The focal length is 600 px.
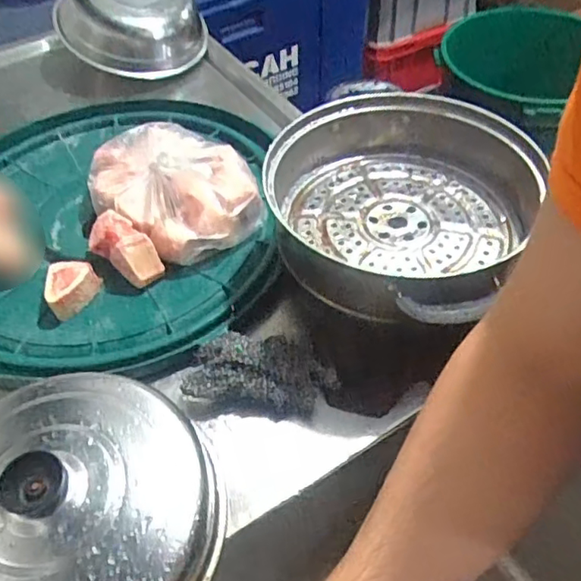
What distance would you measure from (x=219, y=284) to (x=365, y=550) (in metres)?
0.329

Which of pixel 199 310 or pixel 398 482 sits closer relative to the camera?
pixel 398 482

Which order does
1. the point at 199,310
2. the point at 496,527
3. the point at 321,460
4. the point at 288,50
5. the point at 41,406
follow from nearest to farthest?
1. the point at 496,527
2. the point at 41,406
3. the point at 321,460
4. the point at 199,310
5. the point at 288,50

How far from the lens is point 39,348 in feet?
1.898

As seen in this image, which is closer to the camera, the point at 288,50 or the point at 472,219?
the point at 472,219

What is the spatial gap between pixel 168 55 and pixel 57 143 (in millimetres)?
242

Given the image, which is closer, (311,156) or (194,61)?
(311,156)

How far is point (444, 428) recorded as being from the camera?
0.346 metres

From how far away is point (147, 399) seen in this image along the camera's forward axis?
1.627 feet

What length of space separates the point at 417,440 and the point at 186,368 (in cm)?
25.4

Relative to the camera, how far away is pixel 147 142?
2.312 ft

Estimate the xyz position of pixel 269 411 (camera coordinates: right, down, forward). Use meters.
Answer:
(-0.018, 0.107, 0.529)

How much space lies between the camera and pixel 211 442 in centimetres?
53.5

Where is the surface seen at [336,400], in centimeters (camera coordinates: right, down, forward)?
(4.0, 9.6, 52.2)

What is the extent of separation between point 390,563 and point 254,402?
21.4 centimetres

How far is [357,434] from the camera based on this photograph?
0.521 meters

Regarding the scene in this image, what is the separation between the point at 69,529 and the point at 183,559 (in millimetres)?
81

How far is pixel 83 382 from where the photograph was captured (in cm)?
50.6

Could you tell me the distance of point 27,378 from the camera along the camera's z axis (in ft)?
1.836

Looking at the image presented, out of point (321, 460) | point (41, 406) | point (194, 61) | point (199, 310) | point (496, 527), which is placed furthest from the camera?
point (194, 61)

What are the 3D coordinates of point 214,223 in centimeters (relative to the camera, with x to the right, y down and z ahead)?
(-7.9, -7.0, 62.2)

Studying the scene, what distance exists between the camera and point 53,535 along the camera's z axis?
41.1 cm

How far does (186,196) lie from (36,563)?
0.375 m
